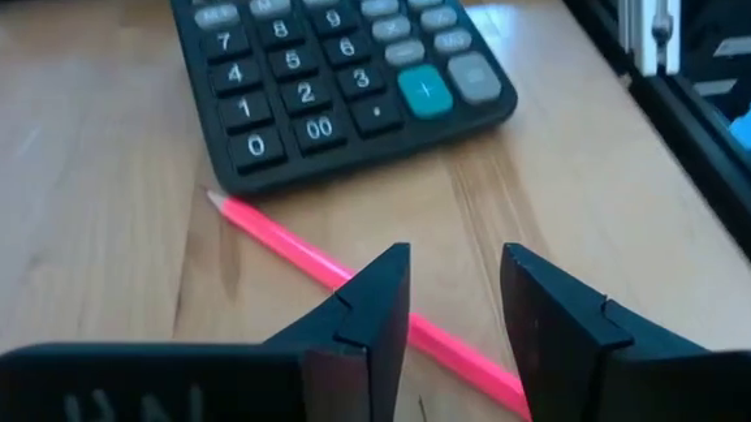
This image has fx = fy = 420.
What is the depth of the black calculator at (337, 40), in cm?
17.4
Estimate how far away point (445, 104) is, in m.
0.159
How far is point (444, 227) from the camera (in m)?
0.146
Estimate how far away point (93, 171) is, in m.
0.155
